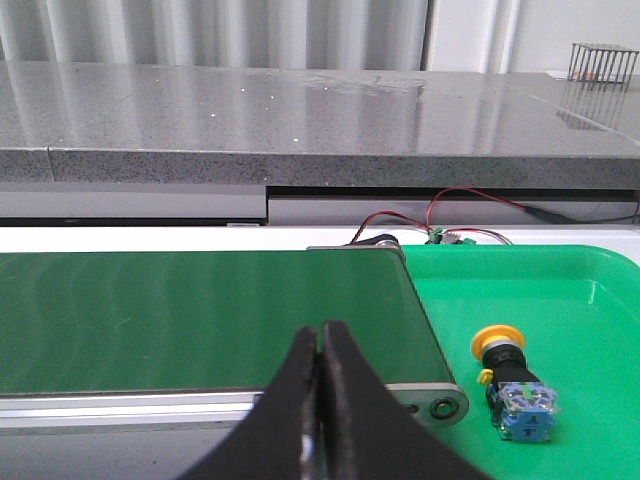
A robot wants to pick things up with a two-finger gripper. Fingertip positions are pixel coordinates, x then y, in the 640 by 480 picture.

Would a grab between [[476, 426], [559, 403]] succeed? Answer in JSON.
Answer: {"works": true}

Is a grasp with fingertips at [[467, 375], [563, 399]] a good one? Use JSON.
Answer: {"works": false, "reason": "blocked"}

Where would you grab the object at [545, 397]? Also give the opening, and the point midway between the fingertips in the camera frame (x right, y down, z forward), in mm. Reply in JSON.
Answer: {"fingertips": [[459, 389], [573, 432]], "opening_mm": 72, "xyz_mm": [130, 120, 329]}

